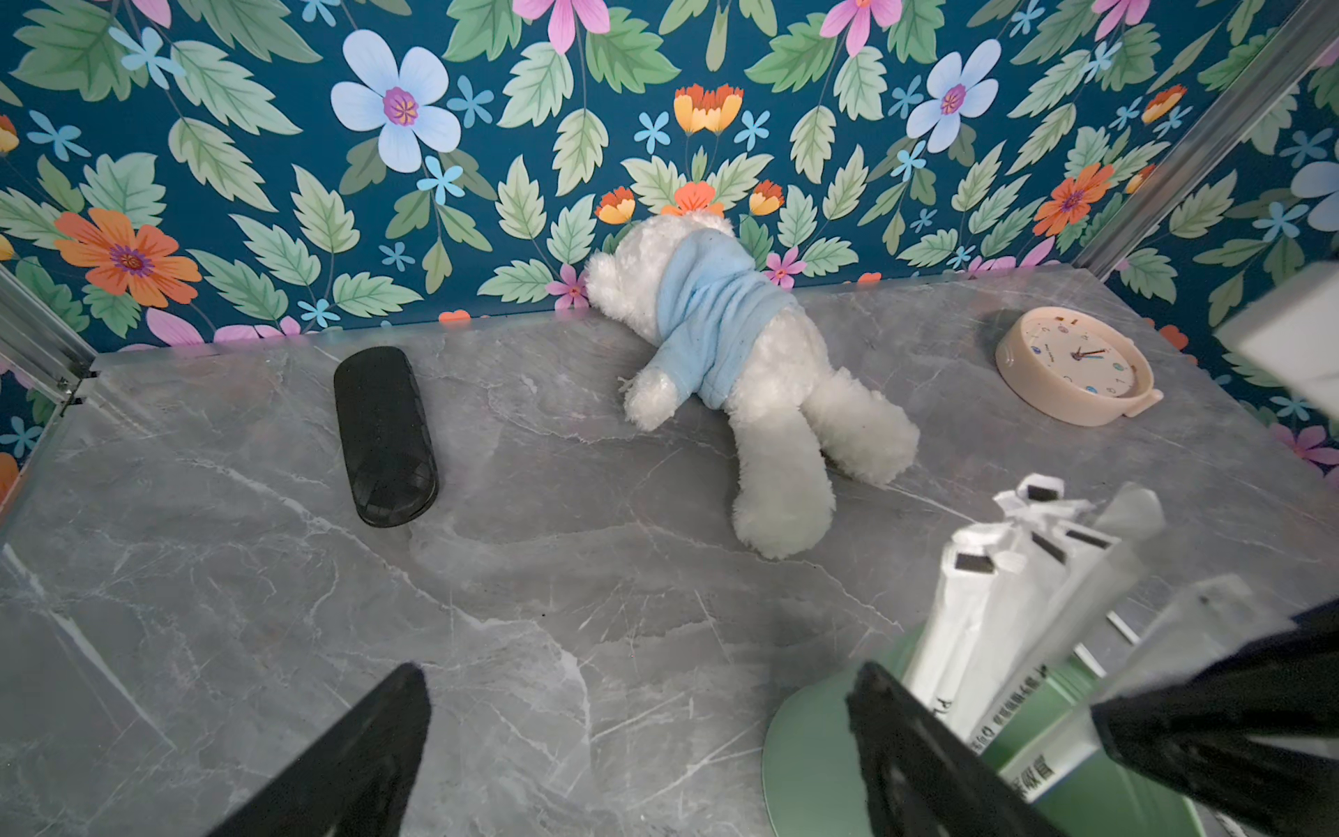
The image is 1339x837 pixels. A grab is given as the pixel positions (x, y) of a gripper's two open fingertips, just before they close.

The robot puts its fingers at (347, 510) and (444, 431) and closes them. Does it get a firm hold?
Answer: Yes

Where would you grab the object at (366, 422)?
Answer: [[336, 455], [442, 423]]

